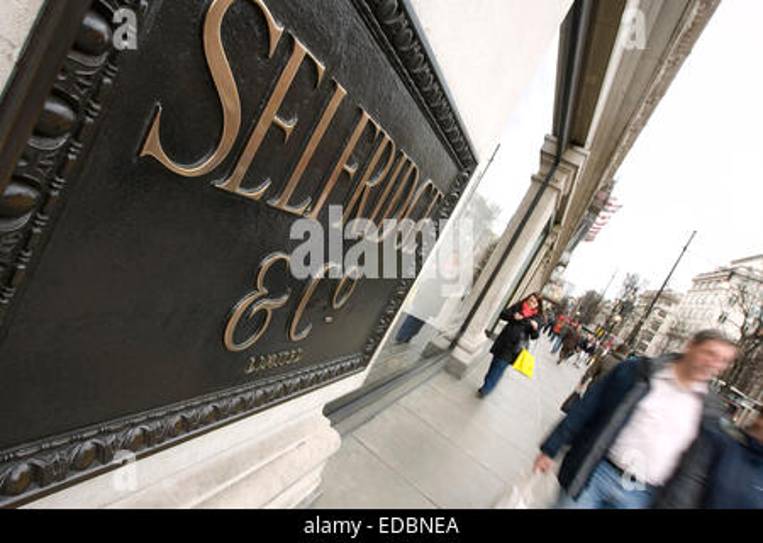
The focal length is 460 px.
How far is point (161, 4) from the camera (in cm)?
65.2
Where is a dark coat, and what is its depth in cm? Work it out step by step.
Position in the image: (611, 421)
Edge pixels: (551, 457), (677, 357)
Size in the image = √((677 - 551)² + (457 - 357)²) = 161 px
True size ≈ 65.6 cm
Distance = focal length · true size / size in the image = 460 · 65.6 / 161 = 187.4 cm
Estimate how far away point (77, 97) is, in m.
0.622
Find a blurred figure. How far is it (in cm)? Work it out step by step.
Position in the image: (638, 428)
Edge pixels: (556, 504), (733, 343)
Size in the image = √((733 - 556)² + (504 - 343)²) = 239 px
True size ≈ 94.2 cm
Distance = focal length · true size / size in the image = 460 · 94.2 / 239 = 181.3 cm
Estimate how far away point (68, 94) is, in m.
0.617
